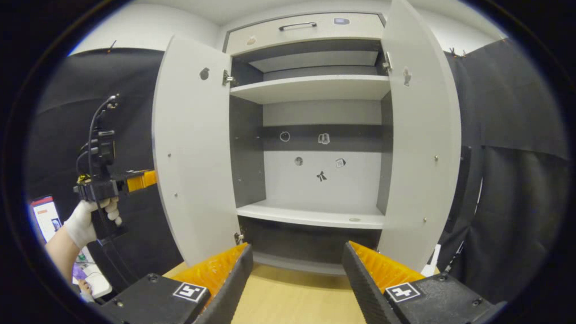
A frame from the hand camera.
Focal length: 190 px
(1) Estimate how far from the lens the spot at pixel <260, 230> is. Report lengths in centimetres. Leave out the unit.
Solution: 74.6
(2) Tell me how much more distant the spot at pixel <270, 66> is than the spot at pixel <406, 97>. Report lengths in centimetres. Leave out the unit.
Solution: 39.3
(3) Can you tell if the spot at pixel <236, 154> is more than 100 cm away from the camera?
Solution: No
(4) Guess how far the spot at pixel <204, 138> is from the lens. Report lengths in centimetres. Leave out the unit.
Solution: 45.2
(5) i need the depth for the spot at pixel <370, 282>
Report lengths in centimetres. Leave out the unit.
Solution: 7.4
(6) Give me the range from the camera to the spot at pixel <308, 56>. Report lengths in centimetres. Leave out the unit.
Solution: 57.4
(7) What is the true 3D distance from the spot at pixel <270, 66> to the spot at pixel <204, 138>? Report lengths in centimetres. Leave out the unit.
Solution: 47.6
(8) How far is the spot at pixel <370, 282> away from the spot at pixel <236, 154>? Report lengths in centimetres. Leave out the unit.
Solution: 61.2
